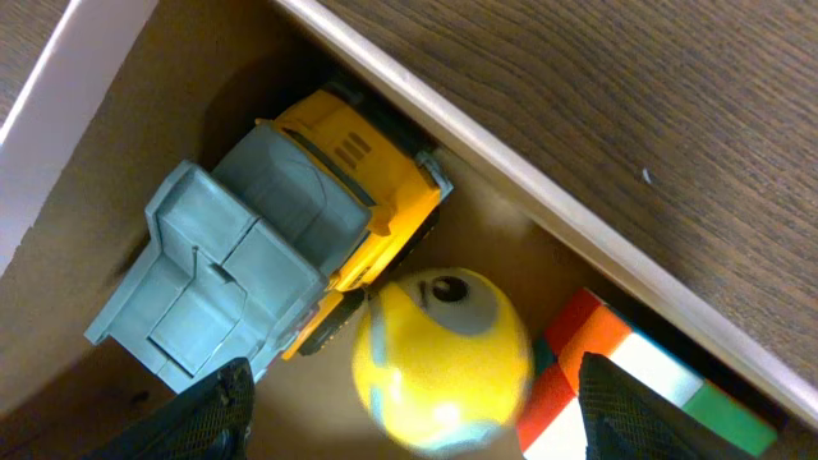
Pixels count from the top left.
So is the truck left of the fingers, or right of them? Use a full sentence. Answer: In the photo, the truck is found to the left of the gripper.
tool tip to the yellow ball, distance please
Tell me briefly. Answer: Distance from the fingertips to the yellow ball: 2.4 cm.
After a 1 cm push forward along its pointing axis, is the end effector still shy of the truck? Answer: Yes.
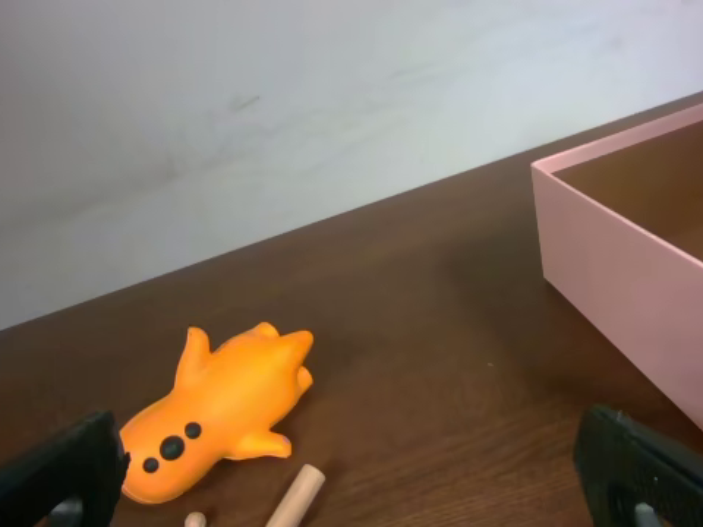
So is the orange toy left of the fingers, or right of them? Use a full sentence. Answer: In the photo, the orange toy is found to the left of the gripper.
After a 7 cm push forward along its pointing axis, is the end effector still shy of the orange toy? Answer: Yes.
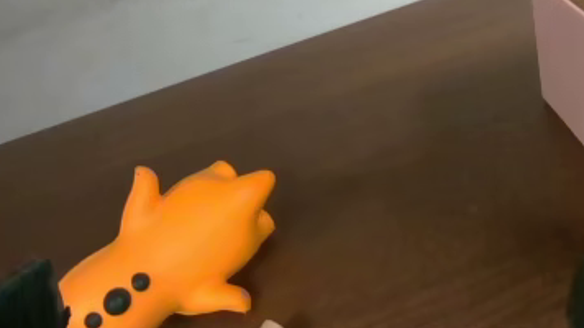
So is the orange toy left of the fingers, or right of them? Use a full sentence. Answer: In the photo, the orange toy is found to the left of the gripper.
After a 10 cm push forward along its pointing axis, is the end effector still shy of the orange toy? Answer: Yes.
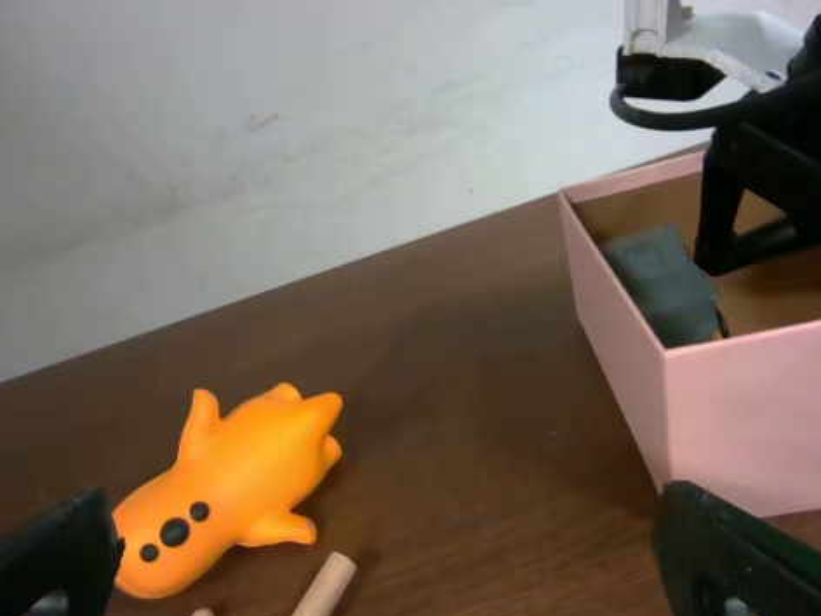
So is the orange toy left of the fingers, or right of them? Use a full sentence. Answer: In the photo, the orange toy is found to the left of the gripper.
After a 30 cm push forward along its pointing axis, is the end effector still shy of the orange toy? Answer: No.
